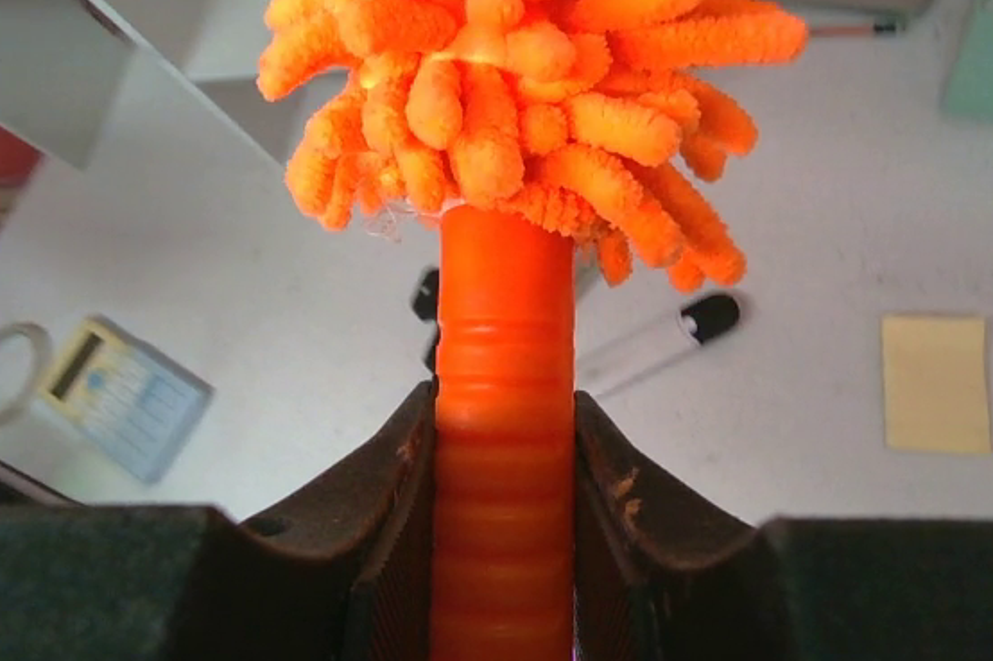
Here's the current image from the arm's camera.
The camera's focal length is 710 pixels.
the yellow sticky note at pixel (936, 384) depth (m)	0.394
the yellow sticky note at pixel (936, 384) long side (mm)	76
